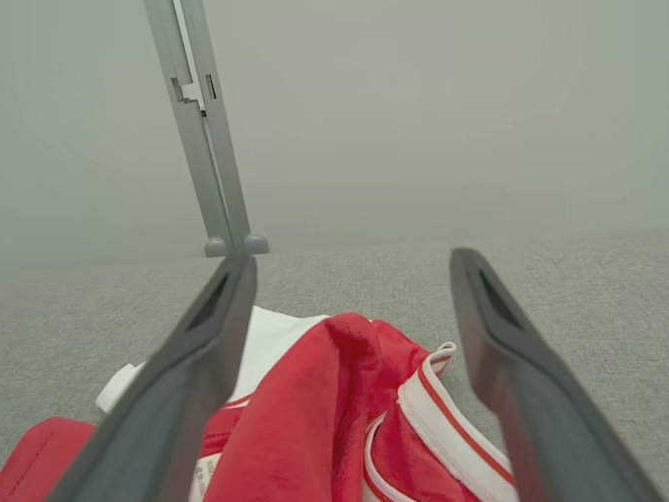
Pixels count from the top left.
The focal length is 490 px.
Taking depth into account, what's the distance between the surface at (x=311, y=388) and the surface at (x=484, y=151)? roughly 59.8 centimeters
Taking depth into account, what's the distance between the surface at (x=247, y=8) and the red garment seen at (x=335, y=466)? roughly 61.0 centimeters
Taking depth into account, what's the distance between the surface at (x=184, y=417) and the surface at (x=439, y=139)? roughly 69.4 centimeters
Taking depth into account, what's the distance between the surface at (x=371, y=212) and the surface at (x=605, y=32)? roughly 41.2 centimeters
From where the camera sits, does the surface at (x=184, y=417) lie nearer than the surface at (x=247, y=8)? yes
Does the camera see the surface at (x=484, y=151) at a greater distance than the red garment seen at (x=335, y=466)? yes
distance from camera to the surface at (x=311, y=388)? roughly 21.4 centimeters
